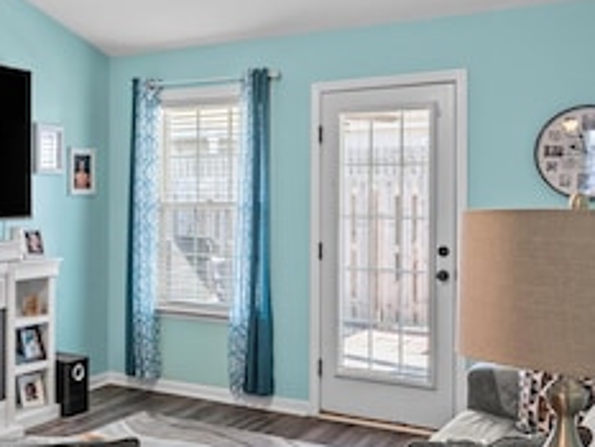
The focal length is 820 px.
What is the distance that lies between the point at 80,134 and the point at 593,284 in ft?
15.5

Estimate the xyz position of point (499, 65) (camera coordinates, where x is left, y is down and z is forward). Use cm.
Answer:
(-107, -88, 479)

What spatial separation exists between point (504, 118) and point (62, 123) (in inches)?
108

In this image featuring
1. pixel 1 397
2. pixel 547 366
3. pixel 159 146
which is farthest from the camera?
pixel 159 146

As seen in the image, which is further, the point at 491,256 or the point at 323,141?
the point at 323,141

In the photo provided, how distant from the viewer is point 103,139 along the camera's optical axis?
5.79m

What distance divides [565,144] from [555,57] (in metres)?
0.47

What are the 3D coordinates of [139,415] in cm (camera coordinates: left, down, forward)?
(100, 119, 508)

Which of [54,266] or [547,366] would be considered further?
[54,266]

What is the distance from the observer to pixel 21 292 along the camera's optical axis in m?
4.98

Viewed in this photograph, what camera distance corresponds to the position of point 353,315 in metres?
5.21

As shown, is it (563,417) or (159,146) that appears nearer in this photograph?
(563,417)

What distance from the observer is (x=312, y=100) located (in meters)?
5.22

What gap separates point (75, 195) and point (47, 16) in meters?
1.22

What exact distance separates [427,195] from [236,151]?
131cm

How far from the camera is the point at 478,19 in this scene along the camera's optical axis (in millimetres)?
4832

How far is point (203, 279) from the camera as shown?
568 cm

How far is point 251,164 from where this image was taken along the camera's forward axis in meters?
5.34

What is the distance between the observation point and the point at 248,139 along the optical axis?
5.34 m

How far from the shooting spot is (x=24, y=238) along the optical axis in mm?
4909

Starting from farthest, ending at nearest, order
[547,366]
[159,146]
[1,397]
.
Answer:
1. [159,146]
2. [1,397]
3. [547,366]

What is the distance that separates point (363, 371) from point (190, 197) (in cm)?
164

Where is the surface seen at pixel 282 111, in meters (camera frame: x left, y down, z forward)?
(0.12, -0.73, 5.34)
